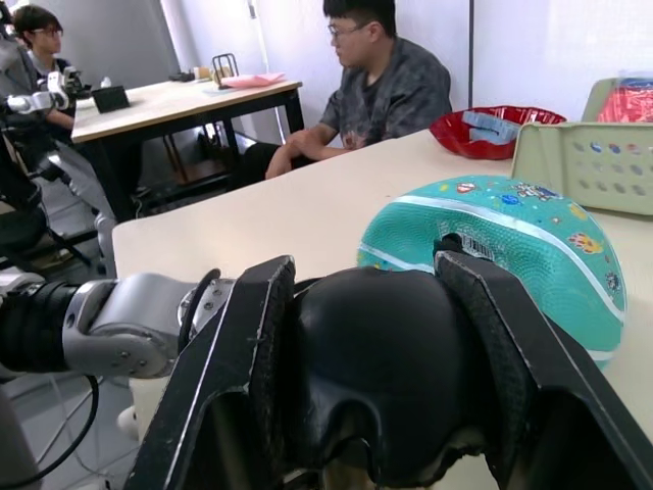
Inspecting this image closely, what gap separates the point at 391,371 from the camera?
6.6 cm

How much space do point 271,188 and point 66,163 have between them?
1188 mm

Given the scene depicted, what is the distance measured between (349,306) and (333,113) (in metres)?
1.403

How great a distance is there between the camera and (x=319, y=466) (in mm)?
63

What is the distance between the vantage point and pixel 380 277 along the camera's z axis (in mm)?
85

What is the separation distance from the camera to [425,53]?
3.676ft

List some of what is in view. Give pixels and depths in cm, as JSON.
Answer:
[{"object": "white barcode label", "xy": [475, 246], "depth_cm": 25.6}]

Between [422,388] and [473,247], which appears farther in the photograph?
[473,247]

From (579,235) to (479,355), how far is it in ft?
0.668

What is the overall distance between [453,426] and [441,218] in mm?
224

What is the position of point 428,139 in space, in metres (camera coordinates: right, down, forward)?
(0.215, -0.219, 0.845)

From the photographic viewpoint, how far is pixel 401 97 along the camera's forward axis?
1.109m

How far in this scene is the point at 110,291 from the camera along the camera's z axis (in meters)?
0.282

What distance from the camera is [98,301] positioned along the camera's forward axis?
0.896 feet

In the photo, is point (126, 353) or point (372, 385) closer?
point (372, 385)

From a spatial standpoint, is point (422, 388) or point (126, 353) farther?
point (126, 353)

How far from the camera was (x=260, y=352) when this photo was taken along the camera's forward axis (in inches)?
2.52

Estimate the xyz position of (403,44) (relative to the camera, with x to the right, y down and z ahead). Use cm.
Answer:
(23.1, -59.0, 118.5)
